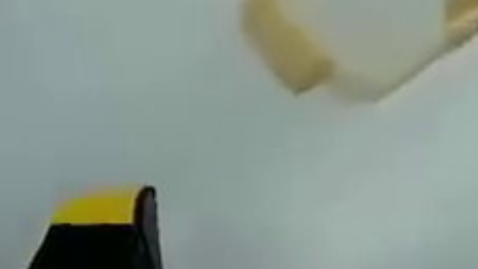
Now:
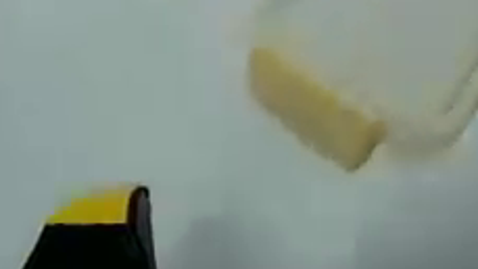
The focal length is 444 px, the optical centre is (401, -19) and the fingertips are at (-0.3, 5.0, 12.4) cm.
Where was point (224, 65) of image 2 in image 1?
out of view
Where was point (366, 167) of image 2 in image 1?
[309, 93]
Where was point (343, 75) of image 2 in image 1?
[315, 23]
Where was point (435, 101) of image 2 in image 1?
[381, 60]
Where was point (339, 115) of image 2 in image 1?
[300, 50]
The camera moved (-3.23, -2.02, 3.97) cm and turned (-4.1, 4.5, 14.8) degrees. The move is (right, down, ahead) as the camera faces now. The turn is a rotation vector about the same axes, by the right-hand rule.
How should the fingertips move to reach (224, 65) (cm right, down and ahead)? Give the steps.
Same point in image 1: out of view, so can't triangulate
Estimated depth ~ 18.7 cm
Right of the camera ~ -8.0 cm
Down from the camera ~ 3.8 cm
From the fingertips = (right, down, depth) - fingertips = (-8.0, 3.8, 18.7) - (-0.3, 5.0, 12.4) = (-7.7, -1.2, 6.3) cm
Between the fingers? no
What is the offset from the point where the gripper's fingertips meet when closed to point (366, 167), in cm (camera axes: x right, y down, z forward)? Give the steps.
Same point in image 1: (309, 93)
Lens distortion: too large to triangulate
Estimated depth ~ 15.7 cm
Right of the camera ~ -1.3 cm
Down from the camera ~ 7.1 cm
From the fingertips = (right, down, depth) - fingertips = (-1.3, 7.1, 15.7) - (-0.3, 5.0, 12.4) = (-1.0, 2.1, 3.3) cm
Between the fingers? no
